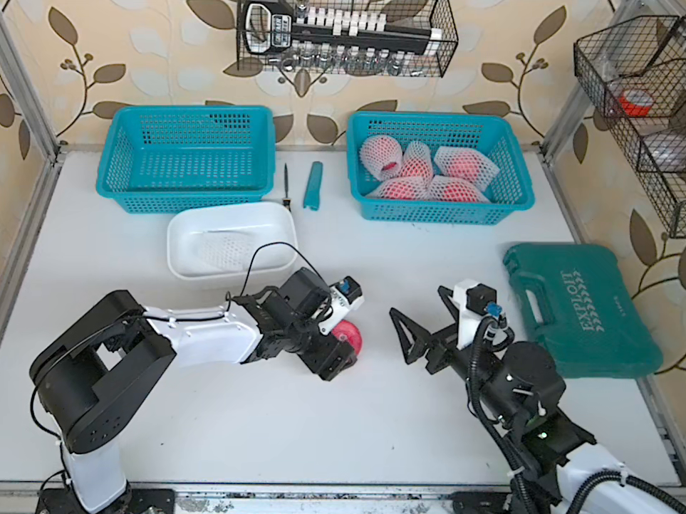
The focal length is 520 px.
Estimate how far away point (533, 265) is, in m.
0.972
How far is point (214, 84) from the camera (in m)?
1.130
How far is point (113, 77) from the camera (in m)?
1.123
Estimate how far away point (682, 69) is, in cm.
82.7
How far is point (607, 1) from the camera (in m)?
0.984
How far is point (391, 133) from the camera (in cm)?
117.8
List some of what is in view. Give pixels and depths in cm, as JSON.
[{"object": "green tool case", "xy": [583, 311], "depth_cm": 90.4}, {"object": "black white tool set", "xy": [272, 22], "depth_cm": 84.7}, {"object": "red tape roll", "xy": [636, 103], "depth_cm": 82.0}, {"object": "teal knife sheath", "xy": [313, 190], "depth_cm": 115.6}, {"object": "back black wire basket", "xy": [308, 13], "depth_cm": 82.6}]
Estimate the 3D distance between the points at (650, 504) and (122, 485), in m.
0.573
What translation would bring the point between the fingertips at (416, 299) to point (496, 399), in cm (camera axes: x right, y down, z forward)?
6.7, 10.6, -12.7
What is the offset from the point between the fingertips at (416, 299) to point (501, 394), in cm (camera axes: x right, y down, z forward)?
6.1, 8.7, -15.7
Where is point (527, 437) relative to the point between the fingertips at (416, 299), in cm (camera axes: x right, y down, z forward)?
8.9, 13.7, -16.4
